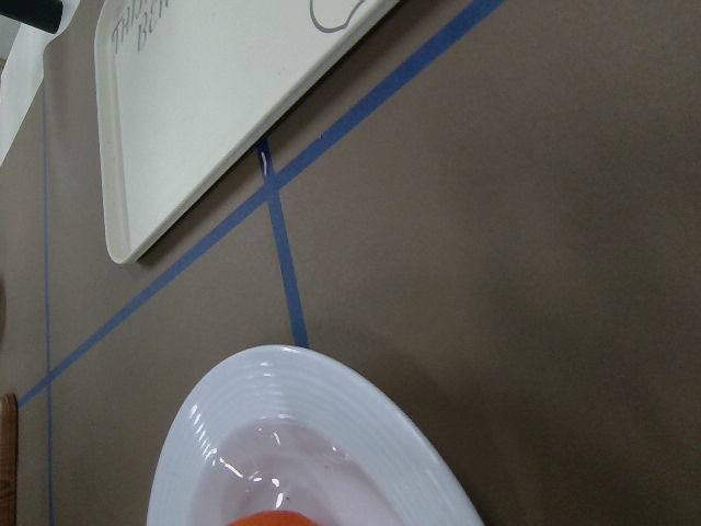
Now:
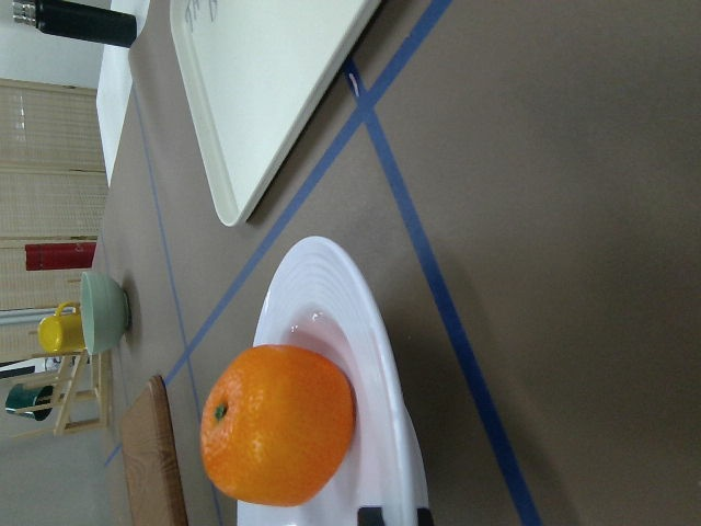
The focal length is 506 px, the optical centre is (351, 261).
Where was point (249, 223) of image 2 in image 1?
[139, 262]
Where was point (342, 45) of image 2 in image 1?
[257, 127]
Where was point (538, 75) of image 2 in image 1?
[419, 212]
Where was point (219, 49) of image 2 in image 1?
[140, 82]
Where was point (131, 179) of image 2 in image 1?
[23, 177]
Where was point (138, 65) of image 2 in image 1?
[53, 65]
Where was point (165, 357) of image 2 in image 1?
[24, 377]
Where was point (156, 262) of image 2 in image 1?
[32, 273]
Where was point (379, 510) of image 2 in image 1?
out of view
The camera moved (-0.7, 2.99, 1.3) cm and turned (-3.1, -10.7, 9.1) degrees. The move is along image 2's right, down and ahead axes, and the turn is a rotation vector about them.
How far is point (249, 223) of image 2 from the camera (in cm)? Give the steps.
In image 1: (139, 262)
Lens distortion: small
Without the rotation = (139, 262) rotated by (3.1, 10.7, -9.1) degrees = (243, 260)
Parallax in y = 260 - 223 = 37 px
Pixels from centre = 260 - 261 = -1 px
Depth = (focal length * move down - pixels from centre * move ahead) / parallax = (506 * 2.99 - (-1) * 1.3) / 37 = (1512.94 - (-1.3)) / 37 = 1514.24 / 37 = 40.9 cm
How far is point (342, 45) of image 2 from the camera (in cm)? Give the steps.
In image 1: (257, 127)
Lens distortion: small
Without the rotation = (257, 127) rotated by (3.1, 10.7, -9.1) degrees = (330, 110)
Parallax in y = 110 - 45 = 65 px
Pixels from centre = 110 - 261 = -151 px
Depth = (focal length * move down - pixels from centre * move ahead) / parallax = (506 * 2.99 - (-151) * 1.3) / 65 = (1512.94 - (-196.3)) / 65 = 1709.24 / 65 = 26.3 cm
